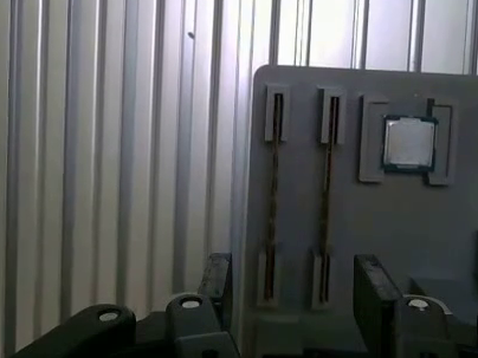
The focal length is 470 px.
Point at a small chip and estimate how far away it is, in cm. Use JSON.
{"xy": [409, 135], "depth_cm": 30.7}
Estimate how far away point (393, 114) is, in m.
0.313
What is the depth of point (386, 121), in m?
0.307
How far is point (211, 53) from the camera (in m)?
0.323
